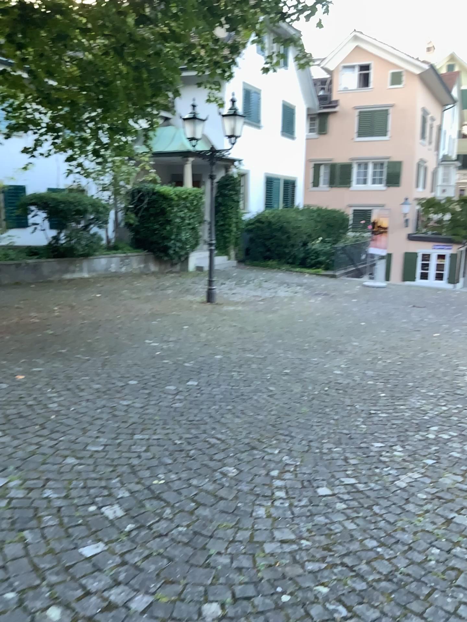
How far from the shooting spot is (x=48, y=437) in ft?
10.9

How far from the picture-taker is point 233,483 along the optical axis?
287 centimetres

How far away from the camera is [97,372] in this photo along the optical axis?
16.0 ft

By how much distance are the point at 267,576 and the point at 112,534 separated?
0.71 m

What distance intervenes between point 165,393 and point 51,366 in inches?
48.8

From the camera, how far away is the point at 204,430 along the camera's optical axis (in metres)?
3.66

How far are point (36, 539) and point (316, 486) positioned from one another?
4.77 feet

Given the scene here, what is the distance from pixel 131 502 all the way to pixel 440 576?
56.5 inches

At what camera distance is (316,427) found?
3.84m

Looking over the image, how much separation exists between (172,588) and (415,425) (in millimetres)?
2549

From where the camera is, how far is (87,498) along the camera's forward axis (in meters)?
2.60

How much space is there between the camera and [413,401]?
4566 millimetres

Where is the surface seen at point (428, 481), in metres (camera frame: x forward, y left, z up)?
(3.01, -1.13, -1.02)

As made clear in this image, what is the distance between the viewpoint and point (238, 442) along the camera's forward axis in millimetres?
3475

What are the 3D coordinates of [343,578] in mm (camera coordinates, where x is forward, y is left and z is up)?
(2086, -442, -1099)

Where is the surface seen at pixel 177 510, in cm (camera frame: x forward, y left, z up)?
(255, 27, -101)

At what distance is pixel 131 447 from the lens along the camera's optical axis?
10.7 feet
